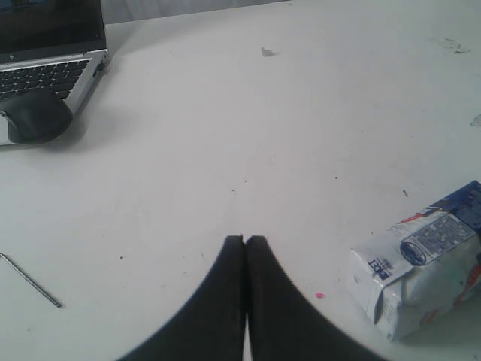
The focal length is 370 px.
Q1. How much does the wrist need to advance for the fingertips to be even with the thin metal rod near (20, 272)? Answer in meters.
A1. 0.142 m

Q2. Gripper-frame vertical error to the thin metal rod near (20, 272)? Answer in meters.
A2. Down 0.109 m

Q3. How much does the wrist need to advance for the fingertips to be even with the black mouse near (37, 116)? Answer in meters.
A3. 0.288 m

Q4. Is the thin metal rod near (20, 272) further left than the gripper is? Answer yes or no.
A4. Yes

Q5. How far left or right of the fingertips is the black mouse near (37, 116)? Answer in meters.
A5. Left 0.215 m

